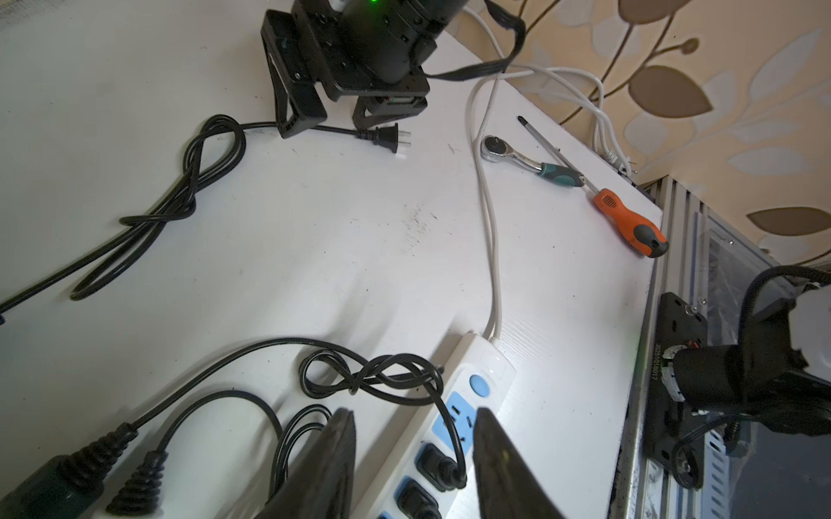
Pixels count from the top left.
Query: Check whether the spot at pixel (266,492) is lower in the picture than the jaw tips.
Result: Yes.
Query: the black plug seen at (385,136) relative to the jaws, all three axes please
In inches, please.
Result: Should be 1.2 inches left, 2.2 inches up and 11.1 inches forward.
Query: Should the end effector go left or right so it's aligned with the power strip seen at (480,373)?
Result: Confirmed: right.
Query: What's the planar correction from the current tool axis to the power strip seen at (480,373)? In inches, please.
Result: The sideways and vertical offset from the gripper's axis to the power strip seen at (480,373) is 2.2 inches right and 4.2 inches down.
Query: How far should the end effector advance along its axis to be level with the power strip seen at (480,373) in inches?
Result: 4.6 inches from the fingertips.
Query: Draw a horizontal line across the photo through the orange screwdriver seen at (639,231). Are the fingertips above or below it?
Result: In the photo, the fingertips are below the orange screwdriver seen at (639,231).
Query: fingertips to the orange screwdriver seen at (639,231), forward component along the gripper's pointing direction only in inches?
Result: 11.3 inches more.
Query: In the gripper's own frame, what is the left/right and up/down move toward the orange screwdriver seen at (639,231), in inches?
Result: The alignment correction needed for the orange screwdriver seen at (639,231) in the gripper's own frame is 11.5 inches right and 2.1 inches down.
